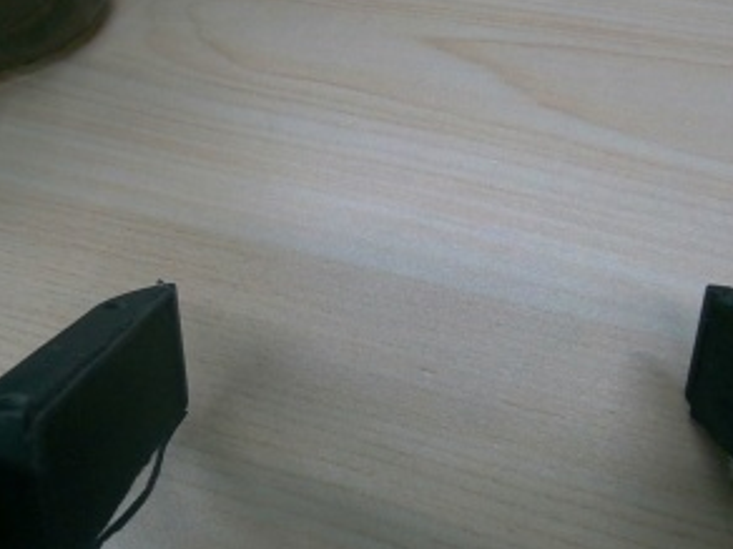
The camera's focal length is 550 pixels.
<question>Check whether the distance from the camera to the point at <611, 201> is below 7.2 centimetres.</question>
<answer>no</answer>
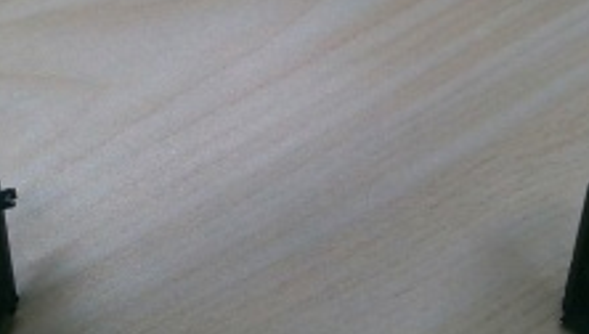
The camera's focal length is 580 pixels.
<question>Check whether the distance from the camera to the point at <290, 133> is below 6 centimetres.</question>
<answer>no</answer>
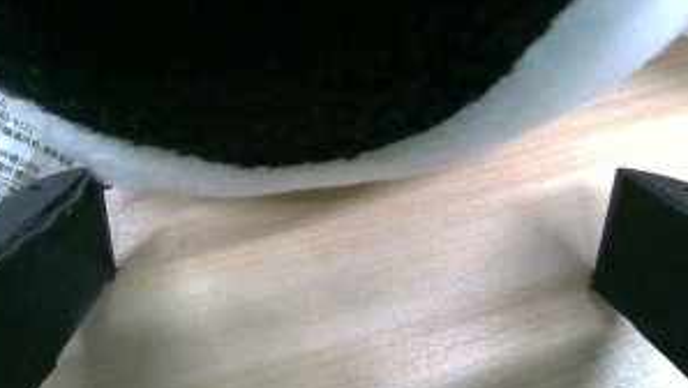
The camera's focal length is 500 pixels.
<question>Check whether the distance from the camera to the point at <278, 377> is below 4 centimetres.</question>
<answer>no</answer>
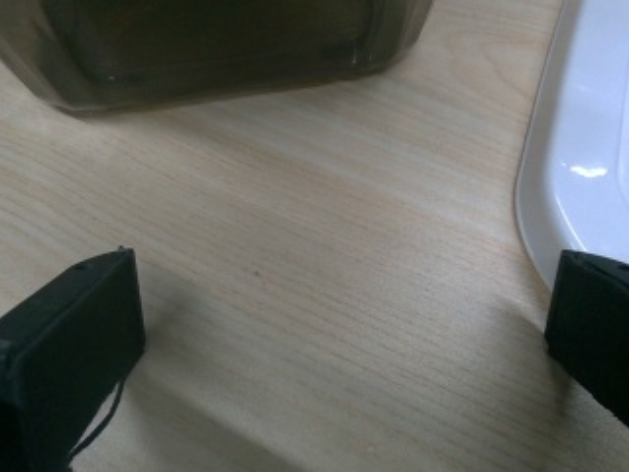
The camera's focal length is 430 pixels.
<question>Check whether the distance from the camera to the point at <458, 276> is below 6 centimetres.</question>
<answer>no</answer>
